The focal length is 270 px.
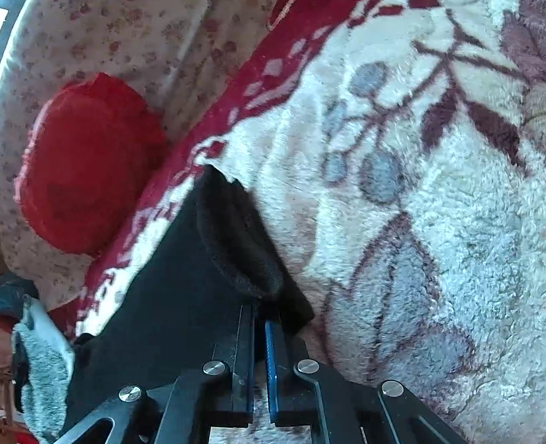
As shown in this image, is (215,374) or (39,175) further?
(39,175)

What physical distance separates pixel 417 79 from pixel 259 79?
16.0 centimetres

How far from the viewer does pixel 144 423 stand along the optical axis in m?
0.054

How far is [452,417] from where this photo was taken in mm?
67

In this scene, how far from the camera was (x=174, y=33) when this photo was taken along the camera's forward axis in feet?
1.175

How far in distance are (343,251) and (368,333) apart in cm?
4.0

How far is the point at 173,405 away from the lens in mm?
56

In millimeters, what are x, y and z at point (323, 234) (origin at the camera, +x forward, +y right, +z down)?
(135, 26, 6)

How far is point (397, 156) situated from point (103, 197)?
0.481 metres

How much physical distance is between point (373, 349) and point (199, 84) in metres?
0.456

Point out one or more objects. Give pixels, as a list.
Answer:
- pants (181,285)

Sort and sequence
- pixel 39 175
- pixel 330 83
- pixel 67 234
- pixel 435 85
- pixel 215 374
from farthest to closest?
pixel 67 234, pixel 39 175, pixel 330 83, pixel 435 85, pixel 215 374

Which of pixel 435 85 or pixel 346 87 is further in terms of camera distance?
pixel 346 87

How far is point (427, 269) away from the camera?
9.6 cm

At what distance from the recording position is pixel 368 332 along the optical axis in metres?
0.107

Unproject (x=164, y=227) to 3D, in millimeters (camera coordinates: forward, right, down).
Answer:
(249, -106, 4)

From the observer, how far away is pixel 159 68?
38.7 cm

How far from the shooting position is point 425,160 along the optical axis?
0.101 m
